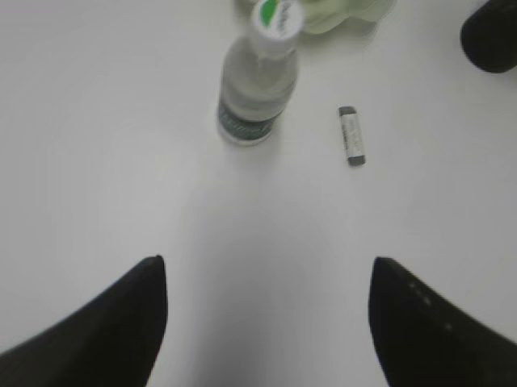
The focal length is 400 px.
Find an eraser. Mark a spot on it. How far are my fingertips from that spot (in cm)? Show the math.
Where the fingertips would meet: pixel (267, 297), depth ≈ 12.0 cm
Eraser: pixel (350, 135), depth ≈ 40.5 cm
Ahead = object depth − fingertip depth = 40.5 − 12.0 = 28.5 cm
Right of the fingertips ≈ 9.2 cm
Down from the fingertips ≈ -8.1 cm
Distance = √(ahead² + right² + down²) = √(28.5² + 9.2² + (-8.1)²) = 31.0 cm
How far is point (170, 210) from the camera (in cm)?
37.1
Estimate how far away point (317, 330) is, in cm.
37.2
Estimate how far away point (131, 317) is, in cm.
9.2
